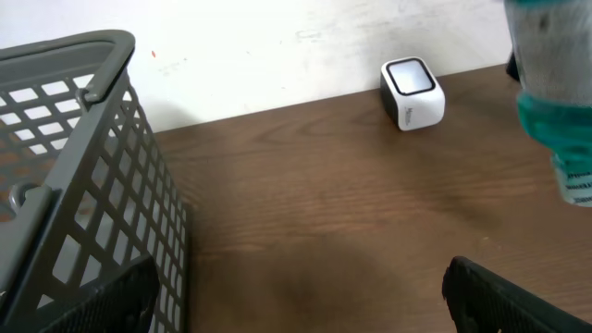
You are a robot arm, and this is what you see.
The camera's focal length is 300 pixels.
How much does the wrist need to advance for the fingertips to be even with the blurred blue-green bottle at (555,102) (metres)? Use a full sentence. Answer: Depth-wise, along the approach, the blurred blue-green bottle at (555,102) lies in front of the fingers by 0.094 metres.
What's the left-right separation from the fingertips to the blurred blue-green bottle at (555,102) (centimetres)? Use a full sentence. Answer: Measured left/right from the fingertips, the blurred blue-green bottle at (555,102) sits 14.4 centimetres right.
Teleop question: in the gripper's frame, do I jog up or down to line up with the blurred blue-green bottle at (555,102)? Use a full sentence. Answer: In the gripper's own frame, pointing straight at the blurred blue-green bottle at (555,102) requires the gripper to move up.
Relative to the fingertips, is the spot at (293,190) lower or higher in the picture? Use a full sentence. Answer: In the picture, the spot at (293,190) appears higher than the fingertips.
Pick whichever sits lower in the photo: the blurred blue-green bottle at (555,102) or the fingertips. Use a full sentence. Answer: In the photo, the fingertips appear lower than the blurred blue-green bottle at (555,102).
